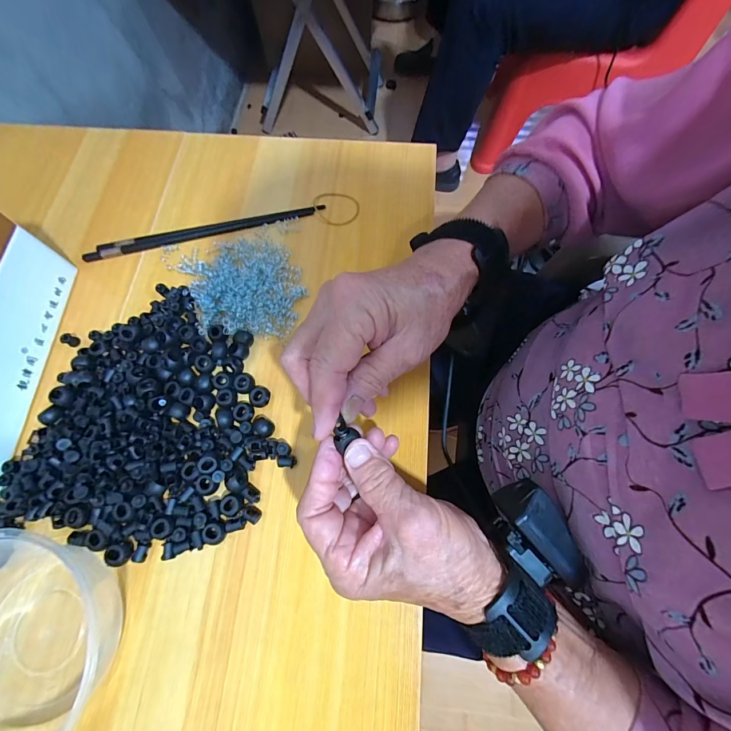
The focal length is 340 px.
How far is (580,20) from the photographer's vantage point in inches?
26.22

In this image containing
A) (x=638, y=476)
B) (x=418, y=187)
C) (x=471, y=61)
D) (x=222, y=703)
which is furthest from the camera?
(x=471, y=61)

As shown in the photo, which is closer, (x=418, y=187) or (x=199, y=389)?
(x=199, y=389)

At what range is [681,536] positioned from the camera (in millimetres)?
179

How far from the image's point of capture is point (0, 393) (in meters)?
0.281

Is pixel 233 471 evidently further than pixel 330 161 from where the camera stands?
No

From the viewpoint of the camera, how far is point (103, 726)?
0.228 metres

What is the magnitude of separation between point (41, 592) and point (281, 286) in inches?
11.93

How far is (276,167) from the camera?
0.395m

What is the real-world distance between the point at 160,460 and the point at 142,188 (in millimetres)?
326

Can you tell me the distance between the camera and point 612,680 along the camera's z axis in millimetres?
185

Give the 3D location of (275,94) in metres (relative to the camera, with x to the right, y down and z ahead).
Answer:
(-0.276, -0.836, 1.041)

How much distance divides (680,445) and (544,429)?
9.3cm

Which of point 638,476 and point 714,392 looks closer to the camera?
point 714,392

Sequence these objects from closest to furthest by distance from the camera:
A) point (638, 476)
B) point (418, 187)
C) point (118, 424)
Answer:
point (638, 476) → point (118, 424) → point (418, 187)

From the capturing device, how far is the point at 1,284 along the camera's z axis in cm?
29.0

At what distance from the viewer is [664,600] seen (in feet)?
0.587

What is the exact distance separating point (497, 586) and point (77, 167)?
0.582 metres

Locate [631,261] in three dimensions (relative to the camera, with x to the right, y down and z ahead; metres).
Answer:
(0.195, -0.076, 0.248)

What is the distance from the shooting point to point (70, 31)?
563 millimetres

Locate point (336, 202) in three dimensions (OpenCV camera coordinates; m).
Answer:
(-0.031, -0.178, 0.369)

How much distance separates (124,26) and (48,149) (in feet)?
1.613

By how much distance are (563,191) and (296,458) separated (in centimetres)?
29.9
